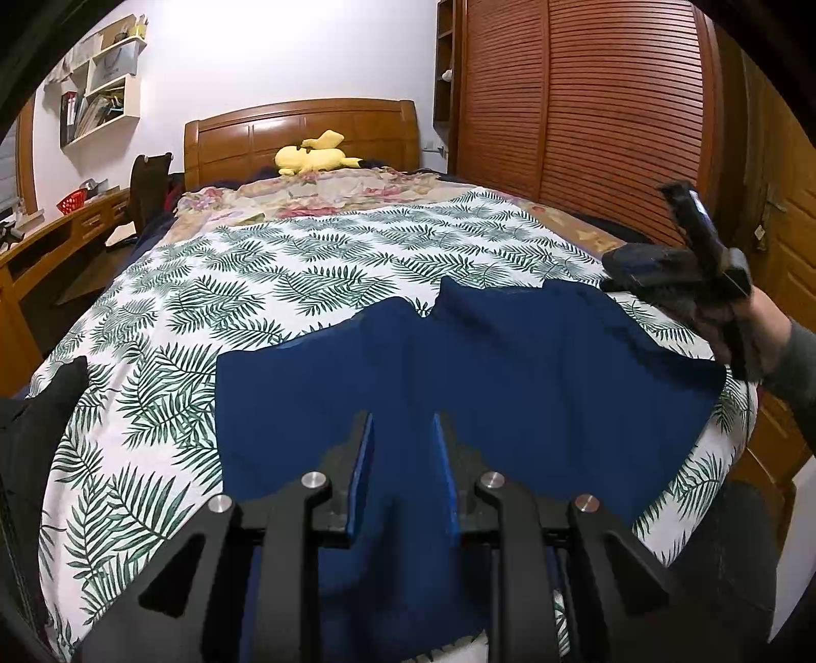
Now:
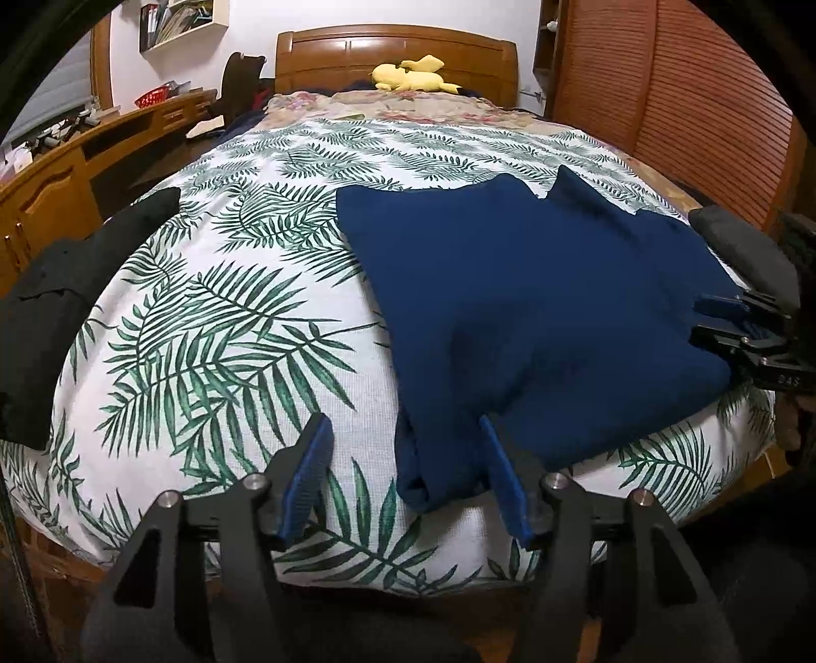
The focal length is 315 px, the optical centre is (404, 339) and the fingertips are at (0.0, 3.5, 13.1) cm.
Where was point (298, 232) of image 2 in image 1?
[186, 418]
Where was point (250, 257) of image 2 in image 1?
[149, 460]
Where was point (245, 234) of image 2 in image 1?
[144, 419]
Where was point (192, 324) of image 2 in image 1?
[119, 544]
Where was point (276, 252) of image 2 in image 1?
[169, 450]
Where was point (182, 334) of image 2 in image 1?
[115, 555]
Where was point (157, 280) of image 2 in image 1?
[84, 478]
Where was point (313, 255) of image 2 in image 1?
[199, 457]
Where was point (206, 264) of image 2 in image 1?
[117, 463]
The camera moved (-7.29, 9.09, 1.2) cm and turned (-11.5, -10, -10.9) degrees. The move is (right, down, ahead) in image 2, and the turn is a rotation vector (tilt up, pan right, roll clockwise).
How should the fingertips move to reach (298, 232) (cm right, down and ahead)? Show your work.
In image 1: (186, 418)
Lens distortion: too large to triangulate
Estimated depth ≈ 28.0 cm
Right of the camera ≈ -10.3 cm
Down from the camera ≈ -10.4 cm
Offset = (right, down, depth) - fingertips = (-10.3, -10.4, 28.0) - (0.0, 3.5, 13.1) = (-10.3, -13.9, 14.9) cm
Between the fingers? no
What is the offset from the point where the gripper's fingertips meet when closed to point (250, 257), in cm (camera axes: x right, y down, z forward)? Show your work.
In image 1: (149, 460)
Lens distortion: too large to triangulate
Estimated depth ≈ 23.4 cm
Right of the camera ≈ -12.9 cm
Down from the camera ≈ -6.9 cm
Offset = (right, down, depth) - fingertips = (-12.9, -6.9, 23.4) - (0.0, 3.5, 13.1) = (-12.9, -10.4, 10.3) cm
Between the fingers? no
